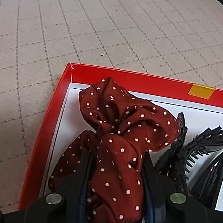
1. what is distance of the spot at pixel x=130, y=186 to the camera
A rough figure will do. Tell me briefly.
Depth: 3 inches.
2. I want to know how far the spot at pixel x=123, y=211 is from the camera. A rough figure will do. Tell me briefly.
The camera is 3 inches from the spot at pixel x=123, y=211.
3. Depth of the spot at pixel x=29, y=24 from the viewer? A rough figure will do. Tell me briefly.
About 10 inches.
